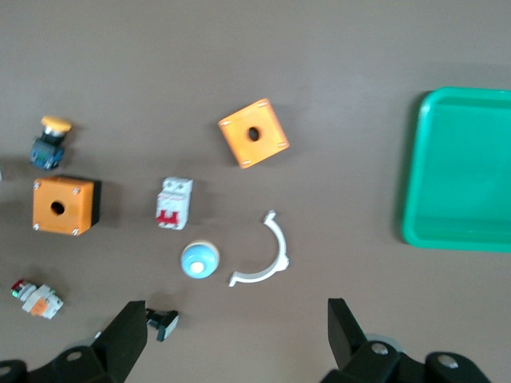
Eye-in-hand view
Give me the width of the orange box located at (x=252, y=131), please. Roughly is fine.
77 mm

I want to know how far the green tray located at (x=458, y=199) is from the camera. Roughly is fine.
538 mm

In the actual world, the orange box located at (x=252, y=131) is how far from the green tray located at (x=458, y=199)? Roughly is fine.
384 mm

